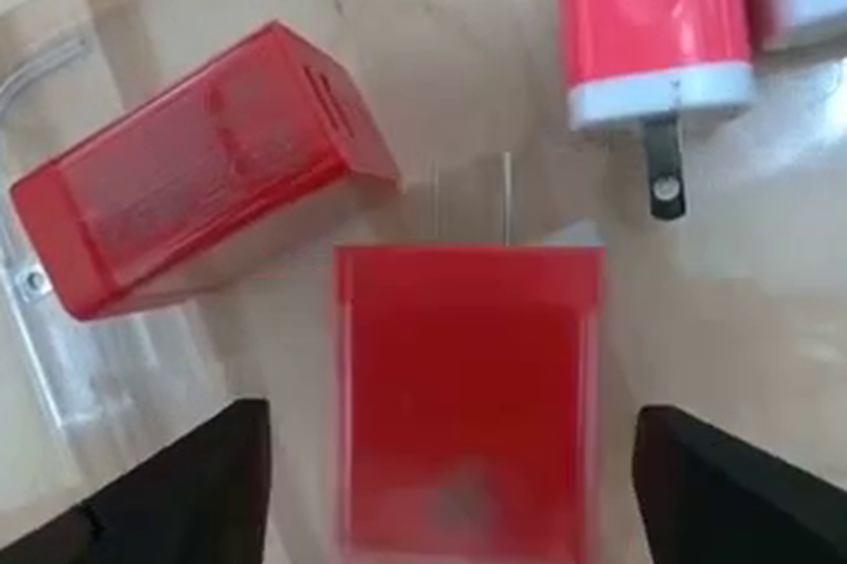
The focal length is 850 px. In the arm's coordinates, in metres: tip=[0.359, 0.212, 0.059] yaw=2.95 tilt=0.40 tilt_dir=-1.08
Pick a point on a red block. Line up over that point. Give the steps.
Red block: at (465, 407)
Spot straight below the gripper: (489, 394)
Error right in the picture ≈ -0.004 m
Error up in the picture ≈ -0.002 m
Picture right, in the arm's axes = (cos(yaw), sin(yaw)) = (cos(2.95), sin(2.95)) = (-0.982, 0.190)
Picture up, in the arm's axes = (-sin(yaw), cos(yaw)) = (-0.190, -0.982)
Move = error right * picture right + error up * picture up = -0.004 * (-0.982, 0.190) + (-0.002) * (-0.190, -0.982) = (0.004, 0.001) m
Goal = tip + move = (0.359, 0.212) + (0.004, 0.001) = (0.363, 0.213) m
Distance to move = sqrt(0.004^2 + 0.001^2) = 0.004 m
Lined up already (within 0.02 m)? 0.004 < 0.02, so yes
